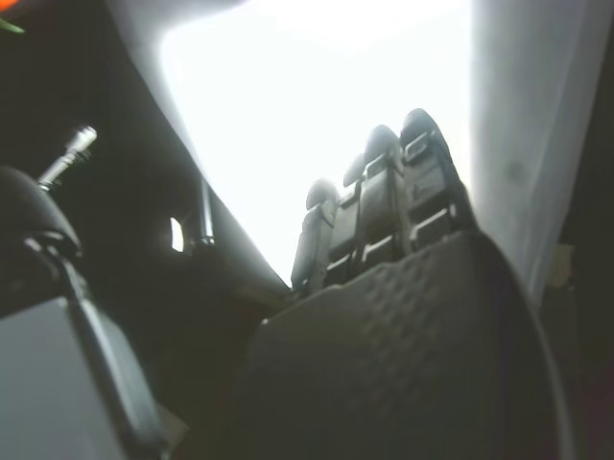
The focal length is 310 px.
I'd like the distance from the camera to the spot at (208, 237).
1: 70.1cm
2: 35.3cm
1
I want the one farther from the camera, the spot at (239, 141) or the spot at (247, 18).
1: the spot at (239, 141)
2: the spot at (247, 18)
1
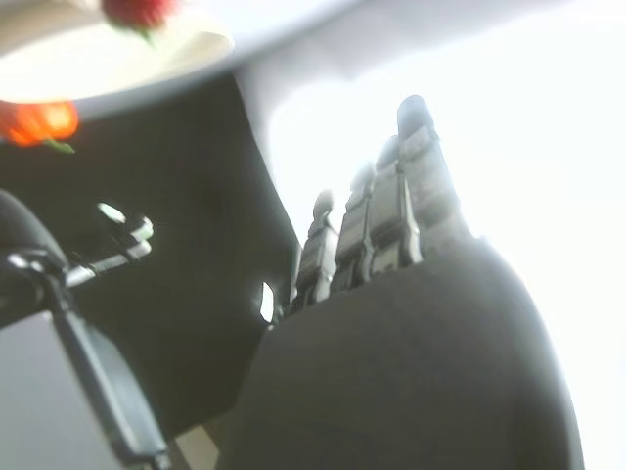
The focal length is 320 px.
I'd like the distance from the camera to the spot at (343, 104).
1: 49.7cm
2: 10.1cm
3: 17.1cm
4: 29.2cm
1
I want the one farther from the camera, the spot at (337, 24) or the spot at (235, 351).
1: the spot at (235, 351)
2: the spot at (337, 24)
1
